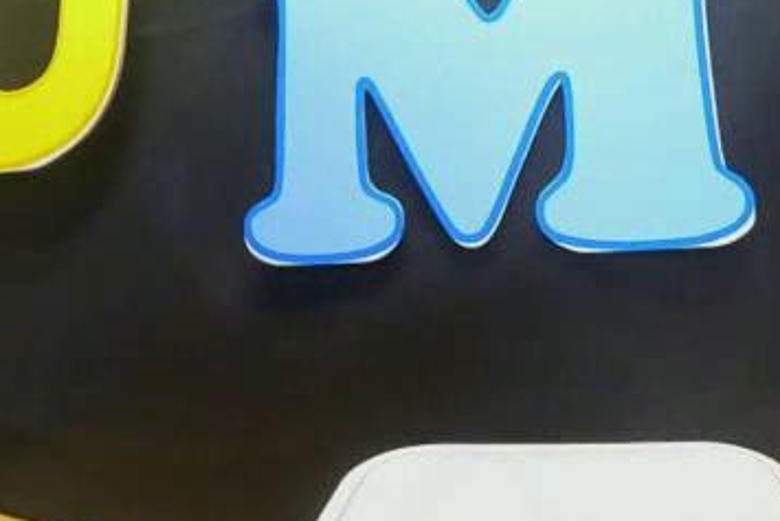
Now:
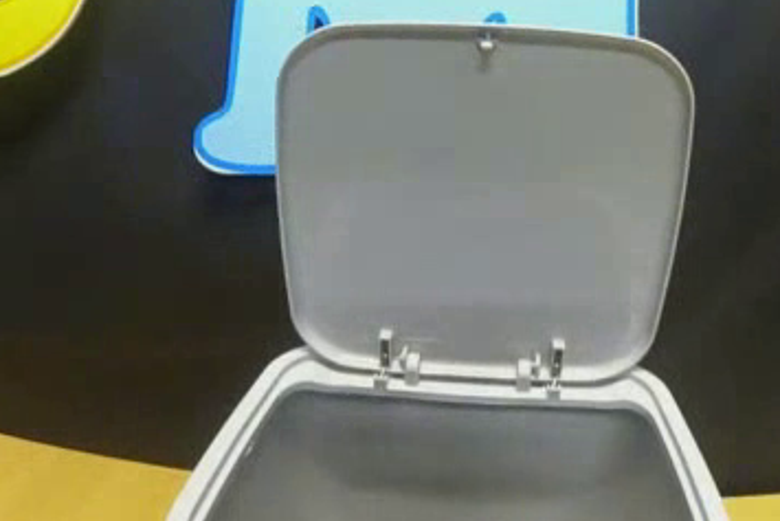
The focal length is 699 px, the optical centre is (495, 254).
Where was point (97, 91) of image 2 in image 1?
[140, 179]
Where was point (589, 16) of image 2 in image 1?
[659, 67]
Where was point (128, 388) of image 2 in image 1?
[202, 485]
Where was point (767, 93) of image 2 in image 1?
out of view
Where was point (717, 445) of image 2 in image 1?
out of view
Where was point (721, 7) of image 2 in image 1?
out of view
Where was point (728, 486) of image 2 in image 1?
out of view
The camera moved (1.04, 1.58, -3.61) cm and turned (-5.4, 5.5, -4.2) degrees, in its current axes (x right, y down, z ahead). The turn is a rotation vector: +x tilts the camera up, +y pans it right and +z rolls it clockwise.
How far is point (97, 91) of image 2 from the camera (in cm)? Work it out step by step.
In image 1: (140, 179)
Lens distortion: too large to triangulate
Estimated depth ≈ 48.2 cm
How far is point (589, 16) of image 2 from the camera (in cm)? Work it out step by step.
In image 1: (659, 67)
Lens distortion: too large to triangulate
Estimated depth ≈ 46.9 cm
